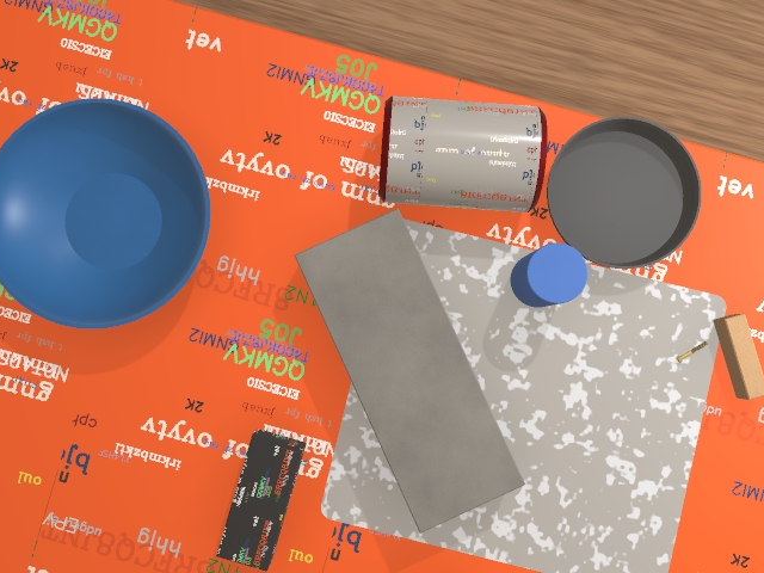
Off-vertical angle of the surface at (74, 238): 89 deg
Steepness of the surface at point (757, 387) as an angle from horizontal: 0 deg
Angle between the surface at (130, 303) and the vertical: 44 deg
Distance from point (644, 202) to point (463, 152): 15.6 cm
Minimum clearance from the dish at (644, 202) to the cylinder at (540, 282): 0.9 cm
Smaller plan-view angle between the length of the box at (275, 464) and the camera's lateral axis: 74 deg
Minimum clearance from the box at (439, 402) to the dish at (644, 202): 9.9 cm
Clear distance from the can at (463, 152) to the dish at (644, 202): 1.0 cm
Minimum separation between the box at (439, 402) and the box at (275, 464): 5.1 cm
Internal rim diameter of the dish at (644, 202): 10.6 cm
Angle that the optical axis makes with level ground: 86 deg
